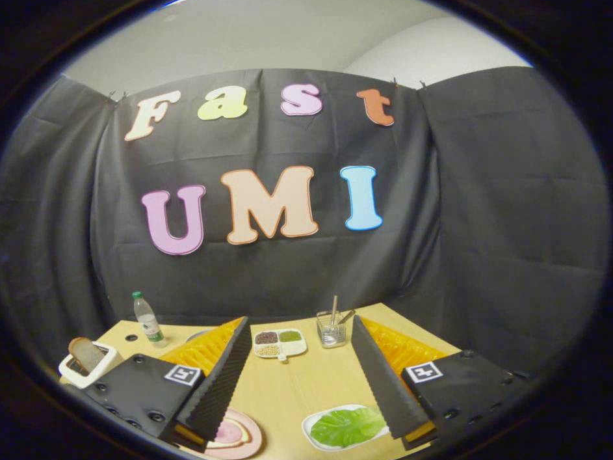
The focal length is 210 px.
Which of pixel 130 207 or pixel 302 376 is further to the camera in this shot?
pixel 130 207

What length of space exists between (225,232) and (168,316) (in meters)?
0.523

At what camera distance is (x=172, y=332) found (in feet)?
1.907

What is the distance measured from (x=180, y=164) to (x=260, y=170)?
1.038ft

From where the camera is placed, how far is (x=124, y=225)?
0.644 metres

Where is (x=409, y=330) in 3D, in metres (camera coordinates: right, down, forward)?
(0.354, 0.387, 0.589)

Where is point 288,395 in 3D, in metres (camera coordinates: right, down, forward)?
(-0.039, 0.418, 0.332)

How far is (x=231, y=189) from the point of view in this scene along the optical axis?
70.8 cm

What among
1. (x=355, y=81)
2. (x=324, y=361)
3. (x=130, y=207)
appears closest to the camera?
(x=324, y=361)

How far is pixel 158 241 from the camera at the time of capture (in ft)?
2.252

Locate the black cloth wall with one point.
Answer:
[502,210]

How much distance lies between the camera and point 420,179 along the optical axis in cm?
81.4

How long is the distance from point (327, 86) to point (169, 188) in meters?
0.802

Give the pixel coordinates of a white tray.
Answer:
(307, 429)

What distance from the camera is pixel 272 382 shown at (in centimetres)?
38.0

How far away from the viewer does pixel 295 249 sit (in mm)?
780

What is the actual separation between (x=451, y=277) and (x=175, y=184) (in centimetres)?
125.8

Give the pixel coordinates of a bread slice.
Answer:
(84, 352)

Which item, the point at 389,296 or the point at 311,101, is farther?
the point at 389,296

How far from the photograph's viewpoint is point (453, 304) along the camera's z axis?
2.564 feet
